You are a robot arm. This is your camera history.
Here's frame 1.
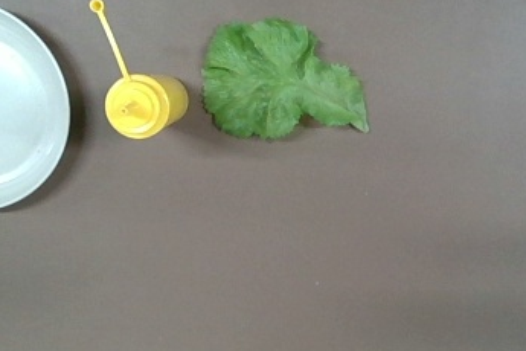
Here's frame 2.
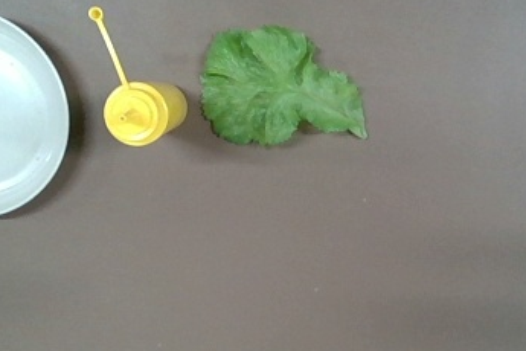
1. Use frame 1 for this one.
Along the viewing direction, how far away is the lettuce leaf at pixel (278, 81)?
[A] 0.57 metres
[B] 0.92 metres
[A]
